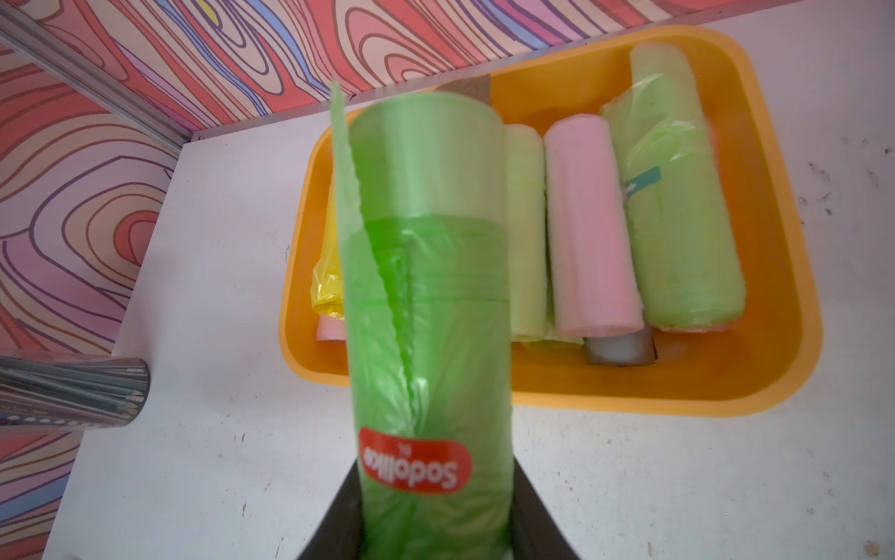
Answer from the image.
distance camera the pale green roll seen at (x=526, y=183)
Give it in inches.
8.3 in.
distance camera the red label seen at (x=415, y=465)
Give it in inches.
2.6 in.
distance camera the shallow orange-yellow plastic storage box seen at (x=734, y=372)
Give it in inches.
7.4 in.
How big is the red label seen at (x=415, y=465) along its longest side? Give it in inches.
1.0 in.
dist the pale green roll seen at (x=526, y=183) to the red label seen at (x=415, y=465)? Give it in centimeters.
18.6 cm.
